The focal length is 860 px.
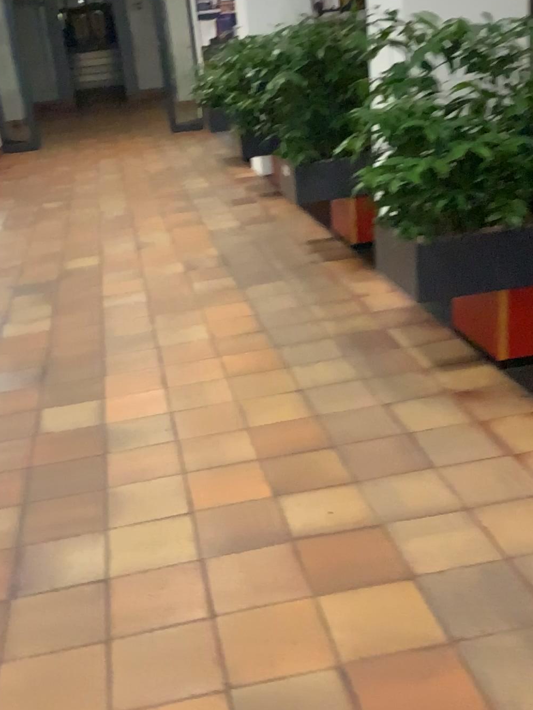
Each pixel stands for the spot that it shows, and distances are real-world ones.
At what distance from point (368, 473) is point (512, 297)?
1.00 metres

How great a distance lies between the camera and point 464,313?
3.45 m

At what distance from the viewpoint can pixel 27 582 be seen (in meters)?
2.26

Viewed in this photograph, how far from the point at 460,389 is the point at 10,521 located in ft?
5.27

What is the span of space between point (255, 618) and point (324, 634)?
174 mm

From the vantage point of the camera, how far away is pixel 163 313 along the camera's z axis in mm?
4250

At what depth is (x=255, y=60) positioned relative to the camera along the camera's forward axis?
480 cm

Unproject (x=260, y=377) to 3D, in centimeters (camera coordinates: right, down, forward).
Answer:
(-3, 9, 337)

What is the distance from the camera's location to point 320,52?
4693 mm

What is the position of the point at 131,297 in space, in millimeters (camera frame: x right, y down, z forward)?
(-721, -309, 4560)

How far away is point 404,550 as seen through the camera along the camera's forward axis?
7.27 ft

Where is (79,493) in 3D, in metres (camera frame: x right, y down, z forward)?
(-0.58, 0.43, 2.66)

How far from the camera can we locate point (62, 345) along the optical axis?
13.1ft

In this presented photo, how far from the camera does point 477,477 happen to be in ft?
8.24

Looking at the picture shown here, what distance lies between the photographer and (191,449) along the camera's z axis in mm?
2852

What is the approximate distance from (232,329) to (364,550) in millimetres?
1859

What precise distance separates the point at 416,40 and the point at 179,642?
238 cm
